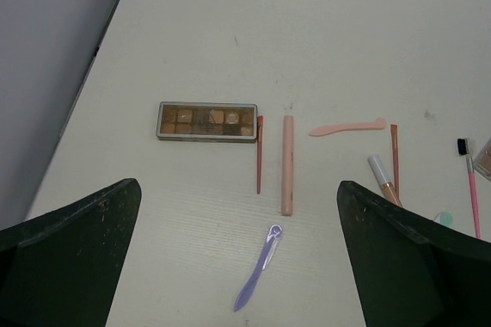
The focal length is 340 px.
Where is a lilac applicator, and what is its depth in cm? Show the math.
Position in the image: (259, 267)
Endpoints: (239, 310), (278, 226)
Apparent span = sqrt((278 - 239)**2 + (310 - 226)**2) = 93 px
Real span ~ 10.2 cm
Distance = focal length * real span / apparent span = 340 * 10.2 / 93 = 37.3 cm
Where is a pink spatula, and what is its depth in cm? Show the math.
Position in the image: (348, 126)
Endpoints: (310, 131), (386, 123)
Apparent span = sqrt((386 - 310)**2 + (131 - 123)**2) = 76 px
Real span ~ 10.4 cm
Distance = focal length * real span / apparent span = 340 * 10.4 / 76 = 46.5 cm
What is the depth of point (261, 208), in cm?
40.6
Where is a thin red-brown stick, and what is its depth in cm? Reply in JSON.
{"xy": [395, 156], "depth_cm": 43.5}
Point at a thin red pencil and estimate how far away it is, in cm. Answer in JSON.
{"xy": [259, 156], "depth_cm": 42.9}
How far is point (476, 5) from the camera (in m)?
0.535
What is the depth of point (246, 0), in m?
0.525
